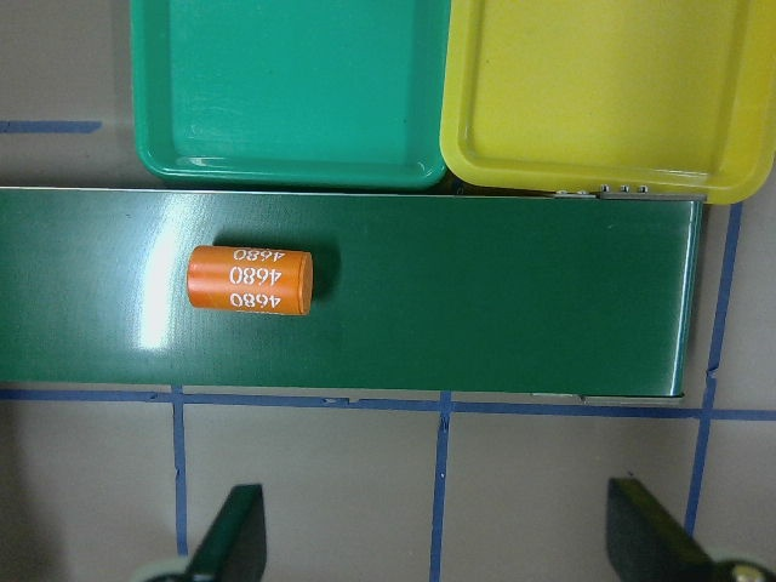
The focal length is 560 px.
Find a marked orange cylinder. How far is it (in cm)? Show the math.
Position in the image: (230, 278)
Edge pixels: (187, 275), (311, 284)
Size in the image = sqrt((311 - 187)^2 + (284 - 275)^2) = 124 px
Actual size ≈ 8.6 cm
Distance from the camera = focal length * actual size / size in the image = 560 * 8.6 / 124 = 38.8 cm
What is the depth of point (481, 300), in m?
0.422
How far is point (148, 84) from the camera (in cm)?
44.6
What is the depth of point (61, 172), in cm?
48.0
